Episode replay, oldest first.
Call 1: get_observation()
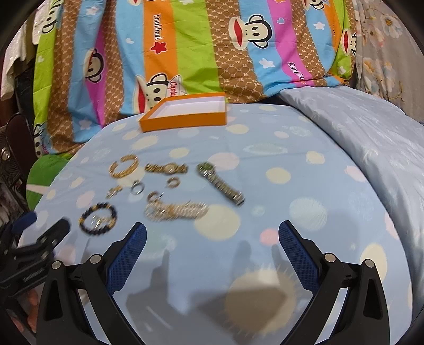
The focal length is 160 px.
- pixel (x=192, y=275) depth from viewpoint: 130 mm.
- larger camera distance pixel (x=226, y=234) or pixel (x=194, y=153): Pixel (x=194, y=153).
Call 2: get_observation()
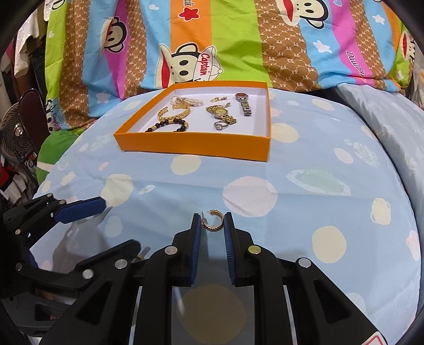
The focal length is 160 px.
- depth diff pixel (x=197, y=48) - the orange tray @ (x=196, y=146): 209 mm.
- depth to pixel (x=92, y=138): 285 mm.
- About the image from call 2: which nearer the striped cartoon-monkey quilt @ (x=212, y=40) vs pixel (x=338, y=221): Pixel (x=338, y=221).
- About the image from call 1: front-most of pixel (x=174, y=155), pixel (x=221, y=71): Pixel (x=174, y=155).
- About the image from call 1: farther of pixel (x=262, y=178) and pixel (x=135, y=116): Pixel (x=135, y=116).
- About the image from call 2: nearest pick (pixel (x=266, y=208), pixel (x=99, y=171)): Pixel (x=266, y=208).
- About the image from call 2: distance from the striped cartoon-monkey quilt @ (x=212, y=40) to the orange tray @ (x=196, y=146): 426 mm.
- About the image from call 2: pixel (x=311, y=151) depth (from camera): 173 mm.
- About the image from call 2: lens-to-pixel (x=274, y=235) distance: 118 mm.
